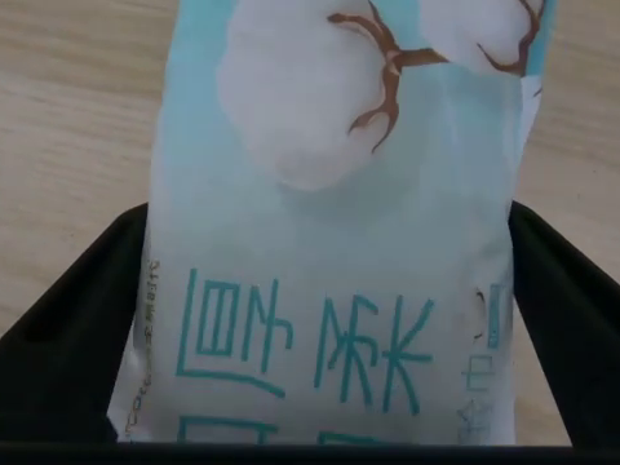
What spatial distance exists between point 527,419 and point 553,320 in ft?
0.289

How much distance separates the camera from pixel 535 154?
6.49 inches

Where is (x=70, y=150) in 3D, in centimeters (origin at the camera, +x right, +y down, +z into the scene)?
(-8.9, -3.0, 15.1)

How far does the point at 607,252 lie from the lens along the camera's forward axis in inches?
6.43

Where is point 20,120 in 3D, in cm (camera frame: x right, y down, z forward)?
(-10.8, -4.2, 15.1)

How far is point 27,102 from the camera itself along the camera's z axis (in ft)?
0.497

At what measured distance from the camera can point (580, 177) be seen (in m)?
0.165

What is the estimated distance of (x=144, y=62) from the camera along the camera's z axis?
0.512ft

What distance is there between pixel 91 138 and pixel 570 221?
18.4 centimetres

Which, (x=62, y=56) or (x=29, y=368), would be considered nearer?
(x=29, y=368)

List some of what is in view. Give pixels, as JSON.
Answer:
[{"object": "tissue pack", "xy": [327, 194]}]

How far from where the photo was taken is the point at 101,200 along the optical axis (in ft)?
0.492

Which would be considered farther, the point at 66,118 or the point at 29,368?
the point at 66,118

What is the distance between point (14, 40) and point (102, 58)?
3.4 centimetres

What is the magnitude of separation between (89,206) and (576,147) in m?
0.186

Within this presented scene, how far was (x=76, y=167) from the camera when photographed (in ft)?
0.494

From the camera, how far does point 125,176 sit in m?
0.151
